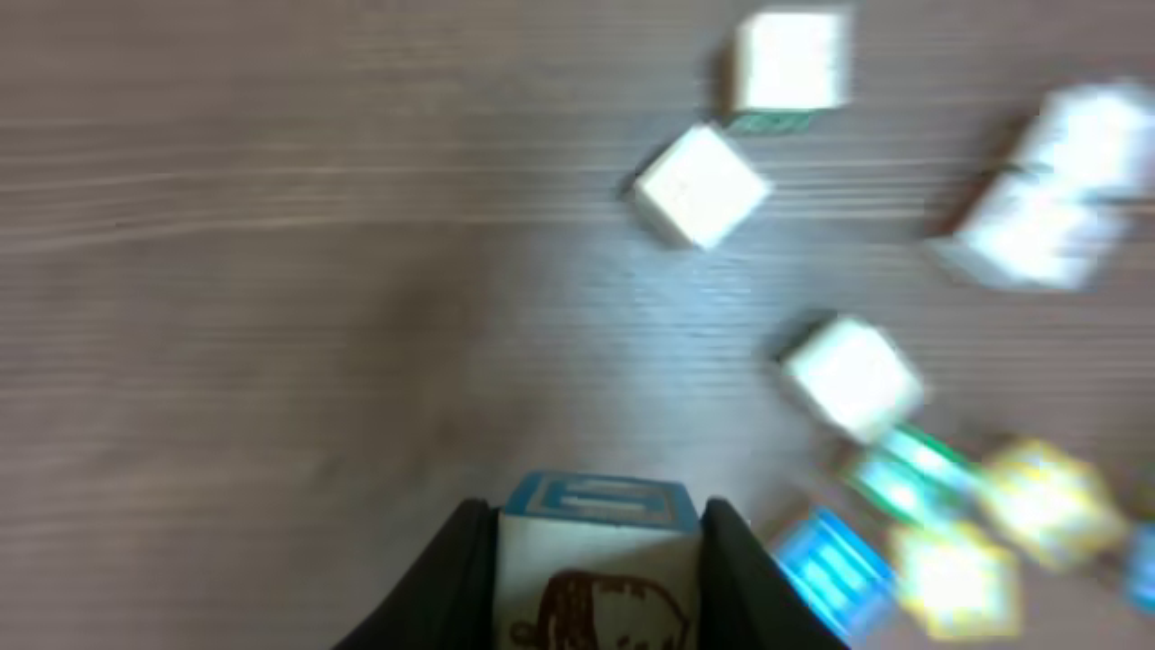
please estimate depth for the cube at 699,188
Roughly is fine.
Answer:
20 centimeters.
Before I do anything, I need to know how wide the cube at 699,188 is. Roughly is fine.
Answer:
3 centimeters.
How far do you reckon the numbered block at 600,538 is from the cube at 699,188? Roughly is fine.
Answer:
14 centimeters.
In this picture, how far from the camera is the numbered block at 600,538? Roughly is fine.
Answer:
8 centimeters.
